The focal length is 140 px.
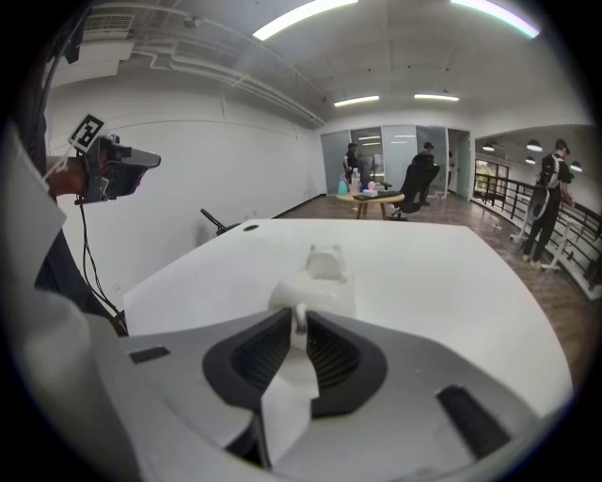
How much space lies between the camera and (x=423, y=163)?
1.18m

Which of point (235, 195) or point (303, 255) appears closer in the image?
point (303, 255)

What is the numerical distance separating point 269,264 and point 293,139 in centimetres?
447.4

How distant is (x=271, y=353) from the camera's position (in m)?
0.07

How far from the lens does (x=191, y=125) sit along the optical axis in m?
1.44

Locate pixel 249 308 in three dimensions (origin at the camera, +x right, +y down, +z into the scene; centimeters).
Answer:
(-7.9, 10.7, 20.1)

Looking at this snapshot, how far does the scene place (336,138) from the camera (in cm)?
432.1

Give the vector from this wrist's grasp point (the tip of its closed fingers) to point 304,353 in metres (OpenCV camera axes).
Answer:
(0.012, 0.075, 0.028)

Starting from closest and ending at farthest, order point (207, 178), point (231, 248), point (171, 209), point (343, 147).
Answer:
1. point (231, 248)
2. point (171, 209)
3. point (207, 178)
4. point (343, 147)

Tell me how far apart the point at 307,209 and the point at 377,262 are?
3704 mm

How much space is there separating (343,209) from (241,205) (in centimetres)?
231.4

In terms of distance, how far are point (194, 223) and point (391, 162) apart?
545.7cm

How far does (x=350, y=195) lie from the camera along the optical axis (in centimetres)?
115.3

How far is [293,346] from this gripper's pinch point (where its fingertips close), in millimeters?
81

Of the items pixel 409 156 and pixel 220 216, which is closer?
pixel 220 216

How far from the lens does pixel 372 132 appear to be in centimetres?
368.4

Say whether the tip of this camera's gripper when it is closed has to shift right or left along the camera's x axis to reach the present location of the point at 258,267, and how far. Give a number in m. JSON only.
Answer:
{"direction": "left", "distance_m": 0.085}

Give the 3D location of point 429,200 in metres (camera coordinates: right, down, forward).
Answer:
(3.663, -1.092, 3.130)

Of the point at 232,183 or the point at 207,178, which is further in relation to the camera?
the point at 232,183

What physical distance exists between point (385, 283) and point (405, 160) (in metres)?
5.33

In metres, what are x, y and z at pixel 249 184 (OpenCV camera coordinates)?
(-0.990, -1.069, 2.598)

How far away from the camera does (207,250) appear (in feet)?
1.38

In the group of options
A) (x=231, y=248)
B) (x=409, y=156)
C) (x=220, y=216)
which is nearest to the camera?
(x=231, y=248)

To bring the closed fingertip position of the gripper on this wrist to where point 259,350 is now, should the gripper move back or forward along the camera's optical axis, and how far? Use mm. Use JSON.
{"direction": "back", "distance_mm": 39}

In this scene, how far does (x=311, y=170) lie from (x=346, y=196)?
4109 mm

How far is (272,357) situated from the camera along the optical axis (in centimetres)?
7.3

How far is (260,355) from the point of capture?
2.64 inches
